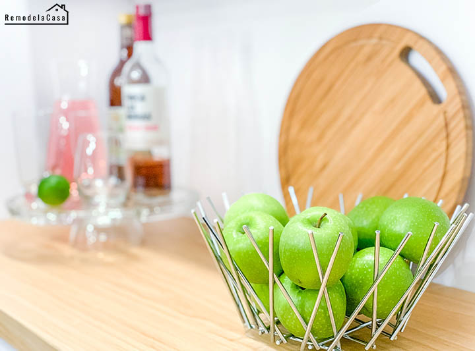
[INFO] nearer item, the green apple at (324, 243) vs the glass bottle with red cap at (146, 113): The green apple
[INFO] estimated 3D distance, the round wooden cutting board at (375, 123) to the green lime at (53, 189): 0.50 m
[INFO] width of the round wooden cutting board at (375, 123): 0.25 m
